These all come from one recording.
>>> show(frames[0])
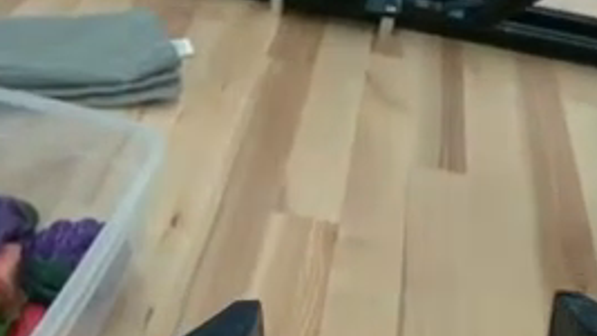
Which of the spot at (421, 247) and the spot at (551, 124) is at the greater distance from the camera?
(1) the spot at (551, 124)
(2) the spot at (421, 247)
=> 1
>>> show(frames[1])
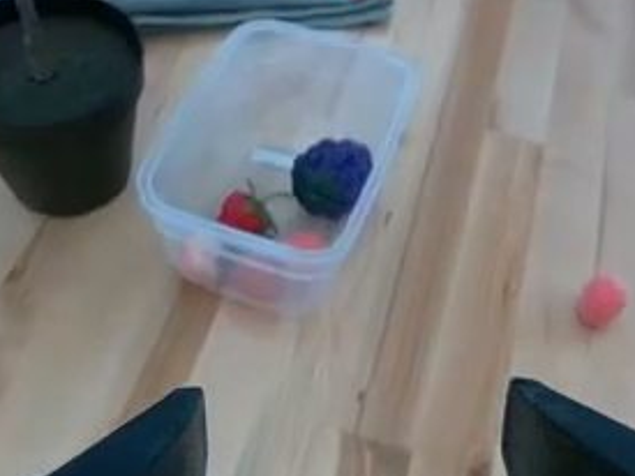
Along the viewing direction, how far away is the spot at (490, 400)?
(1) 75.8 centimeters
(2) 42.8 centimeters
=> 2
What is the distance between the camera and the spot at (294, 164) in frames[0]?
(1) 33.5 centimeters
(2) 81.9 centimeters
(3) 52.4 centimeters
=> 3
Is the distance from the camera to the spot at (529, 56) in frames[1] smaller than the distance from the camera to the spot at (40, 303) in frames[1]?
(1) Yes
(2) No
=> 2
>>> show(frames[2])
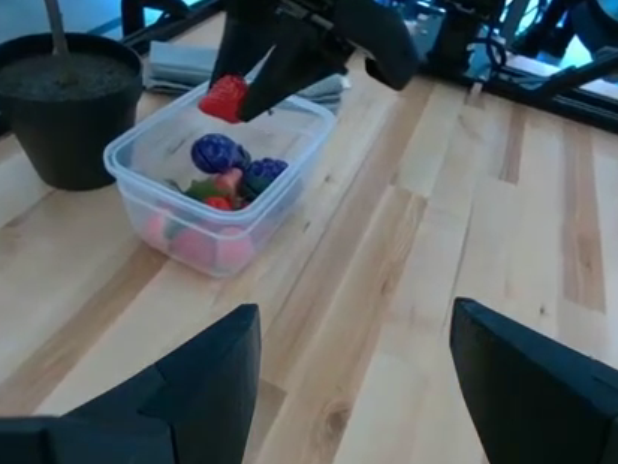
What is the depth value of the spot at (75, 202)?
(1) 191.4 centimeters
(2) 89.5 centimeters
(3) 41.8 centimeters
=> 3
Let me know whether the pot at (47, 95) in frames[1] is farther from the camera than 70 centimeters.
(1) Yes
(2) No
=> 2
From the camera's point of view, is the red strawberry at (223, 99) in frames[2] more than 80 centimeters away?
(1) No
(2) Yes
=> 1
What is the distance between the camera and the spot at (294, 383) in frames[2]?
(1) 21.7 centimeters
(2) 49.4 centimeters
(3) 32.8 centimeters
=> 3
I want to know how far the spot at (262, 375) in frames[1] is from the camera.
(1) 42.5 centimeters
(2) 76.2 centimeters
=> 1
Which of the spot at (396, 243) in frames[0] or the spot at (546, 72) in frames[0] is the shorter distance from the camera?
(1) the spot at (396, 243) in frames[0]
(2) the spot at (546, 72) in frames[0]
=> 1
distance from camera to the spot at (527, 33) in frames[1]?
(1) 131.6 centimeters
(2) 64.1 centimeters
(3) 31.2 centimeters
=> 2
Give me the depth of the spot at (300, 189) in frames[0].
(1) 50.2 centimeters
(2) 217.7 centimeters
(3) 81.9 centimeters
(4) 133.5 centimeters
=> 1
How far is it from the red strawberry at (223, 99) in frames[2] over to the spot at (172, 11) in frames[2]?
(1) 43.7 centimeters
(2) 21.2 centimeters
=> 1
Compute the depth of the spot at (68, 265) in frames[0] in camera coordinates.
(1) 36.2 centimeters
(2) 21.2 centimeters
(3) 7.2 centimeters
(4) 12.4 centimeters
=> 1
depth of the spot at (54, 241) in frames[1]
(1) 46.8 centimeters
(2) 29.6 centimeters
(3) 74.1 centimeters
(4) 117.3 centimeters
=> 1
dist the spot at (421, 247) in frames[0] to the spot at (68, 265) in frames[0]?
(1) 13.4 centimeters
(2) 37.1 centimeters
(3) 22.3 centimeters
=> 3
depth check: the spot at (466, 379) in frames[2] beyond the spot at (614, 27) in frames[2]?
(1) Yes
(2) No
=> 2
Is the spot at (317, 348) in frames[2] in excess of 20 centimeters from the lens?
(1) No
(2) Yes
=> 2
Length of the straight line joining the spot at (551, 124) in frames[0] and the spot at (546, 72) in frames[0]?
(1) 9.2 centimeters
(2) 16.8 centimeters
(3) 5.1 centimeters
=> 1
